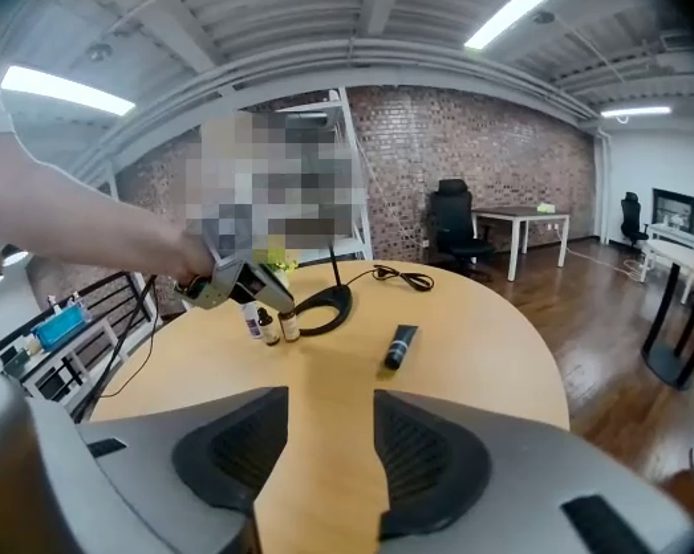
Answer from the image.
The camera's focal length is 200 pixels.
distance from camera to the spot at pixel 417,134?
About 7.0ft.
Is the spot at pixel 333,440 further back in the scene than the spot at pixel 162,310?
no
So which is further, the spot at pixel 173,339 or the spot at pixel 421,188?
the spot at pixel 421,188
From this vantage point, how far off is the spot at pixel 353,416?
0.7ft, roughly.
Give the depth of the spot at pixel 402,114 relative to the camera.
Close to 6.7ft.
